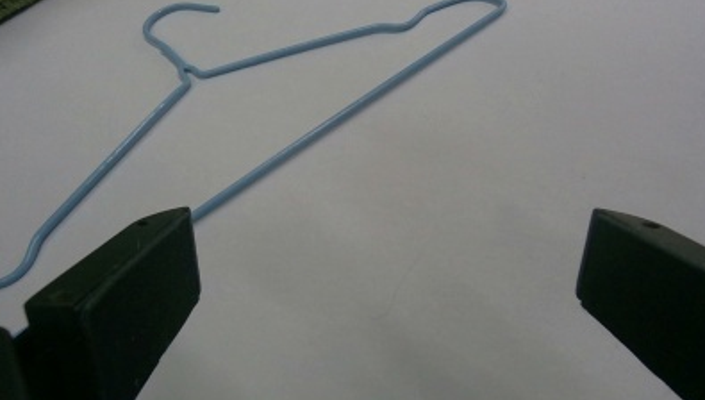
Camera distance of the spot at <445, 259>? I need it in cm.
Somewhere near 17.7 centimeters.
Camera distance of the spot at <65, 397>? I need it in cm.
Somewhere near 5.7 centimeters.
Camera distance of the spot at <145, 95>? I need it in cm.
Somewhere near 26.2 centimeters.
